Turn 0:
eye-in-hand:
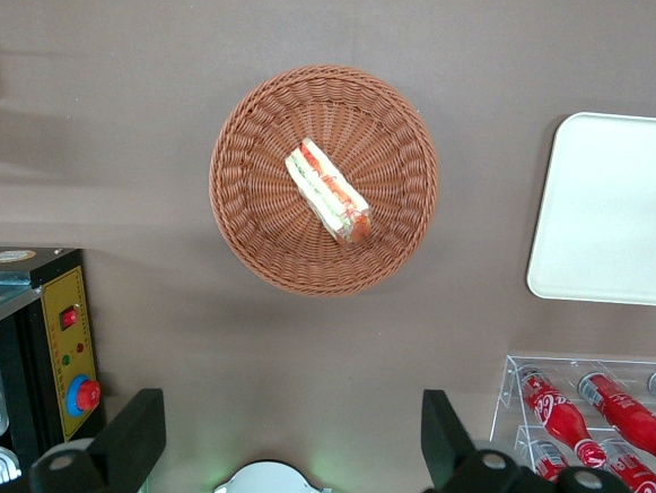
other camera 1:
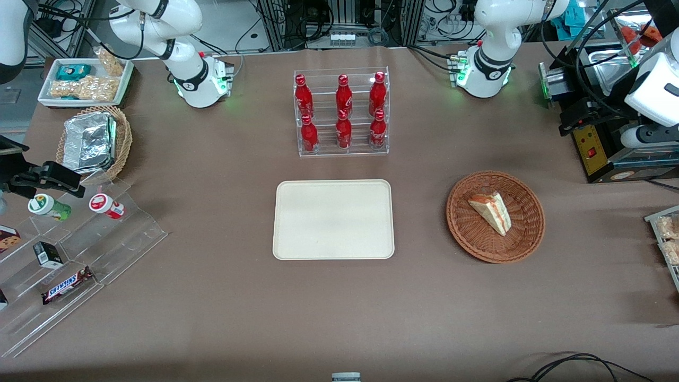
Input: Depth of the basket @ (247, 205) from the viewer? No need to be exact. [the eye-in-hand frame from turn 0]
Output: 61 centimetres
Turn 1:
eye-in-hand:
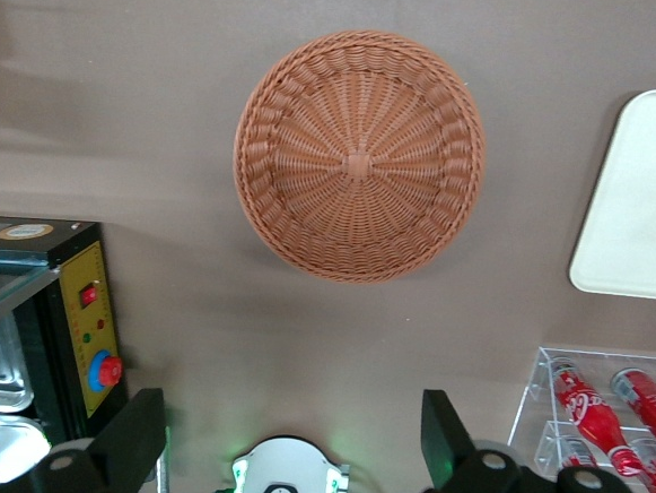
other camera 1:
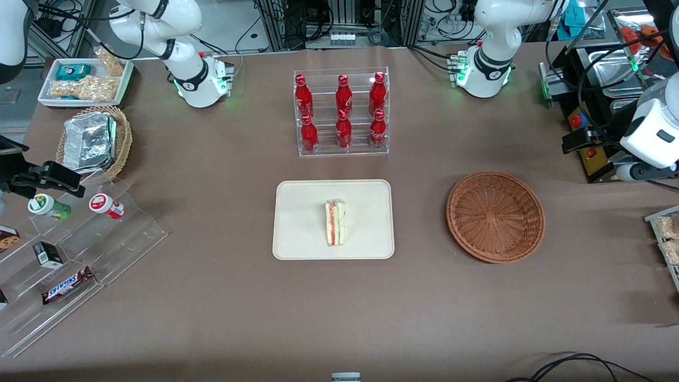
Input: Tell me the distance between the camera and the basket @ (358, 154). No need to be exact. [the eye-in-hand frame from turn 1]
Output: 55 centimetres
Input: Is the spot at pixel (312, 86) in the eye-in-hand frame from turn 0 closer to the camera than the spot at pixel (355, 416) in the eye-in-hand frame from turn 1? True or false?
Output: True
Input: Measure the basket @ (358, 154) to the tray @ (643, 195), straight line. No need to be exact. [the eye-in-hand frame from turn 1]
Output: 37 centimetres
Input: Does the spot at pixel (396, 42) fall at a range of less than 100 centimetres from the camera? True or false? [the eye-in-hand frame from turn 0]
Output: True
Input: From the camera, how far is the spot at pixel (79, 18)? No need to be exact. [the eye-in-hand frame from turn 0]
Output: 57 centimetres
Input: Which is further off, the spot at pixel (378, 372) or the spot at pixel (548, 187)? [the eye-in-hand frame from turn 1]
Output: The spot at pixel (378, 372)
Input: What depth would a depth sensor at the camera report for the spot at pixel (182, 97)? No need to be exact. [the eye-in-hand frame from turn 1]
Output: 55 centimetres
